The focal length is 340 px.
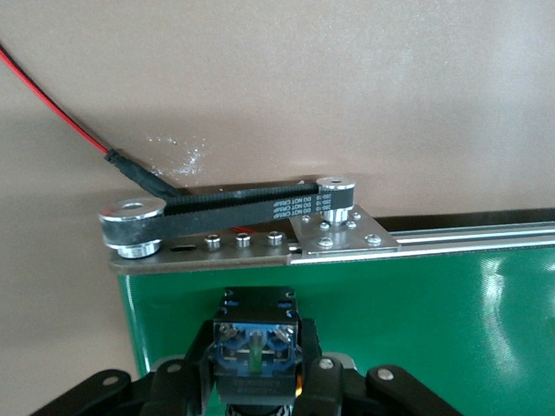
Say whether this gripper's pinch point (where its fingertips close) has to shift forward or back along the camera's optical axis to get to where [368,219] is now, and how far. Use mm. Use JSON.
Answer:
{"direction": "forward", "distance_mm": 33}

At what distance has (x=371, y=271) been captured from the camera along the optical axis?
6.41 inches

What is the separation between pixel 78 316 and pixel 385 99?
24.6cm

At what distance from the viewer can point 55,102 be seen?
0.179m

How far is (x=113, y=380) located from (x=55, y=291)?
0.477ft

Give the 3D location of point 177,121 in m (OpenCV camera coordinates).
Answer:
(-0.059, -0.052, 0.192)

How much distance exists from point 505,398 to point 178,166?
0.812 feet

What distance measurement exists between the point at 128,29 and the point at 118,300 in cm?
16.7

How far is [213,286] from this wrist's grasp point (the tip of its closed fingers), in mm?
36

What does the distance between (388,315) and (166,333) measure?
0.366 feet

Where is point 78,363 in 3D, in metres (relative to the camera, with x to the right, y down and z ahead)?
(-0.145, 0.109, 0.239)

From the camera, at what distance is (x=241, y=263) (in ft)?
0.500

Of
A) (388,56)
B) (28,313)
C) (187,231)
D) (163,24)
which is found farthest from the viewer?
(28,313)

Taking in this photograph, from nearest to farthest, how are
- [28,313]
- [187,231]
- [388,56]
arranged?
[187,231], [388,56], [28,313]

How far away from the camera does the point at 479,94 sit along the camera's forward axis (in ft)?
0.691

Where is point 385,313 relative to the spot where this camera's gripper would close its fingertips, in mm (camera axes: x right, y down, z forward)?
(65, -10, 9)

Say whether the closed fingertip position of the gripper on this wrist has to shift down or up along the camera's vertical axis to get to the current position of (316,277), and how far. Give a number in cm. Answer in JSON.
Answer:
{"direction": "up", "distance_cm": 3.1}

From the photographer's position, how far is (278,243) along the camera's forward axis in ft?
0.530

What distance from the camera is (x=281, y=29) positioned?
0.182 m

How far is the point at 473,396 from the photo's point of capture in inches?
8.03

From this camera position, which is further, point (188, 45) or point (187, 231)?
point (188, 45)

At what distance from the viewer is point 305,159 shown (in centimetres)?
21.0

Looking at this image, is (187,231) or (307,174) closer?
(187,231)

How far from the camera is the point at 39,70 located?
0.173 m

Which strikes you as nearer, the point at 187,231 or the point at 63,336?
the point at 187,231

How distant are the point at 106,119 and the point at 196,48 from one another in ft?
0.208

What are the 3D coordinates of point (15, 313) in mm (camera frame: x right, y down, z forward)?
(-174, 67, 219)
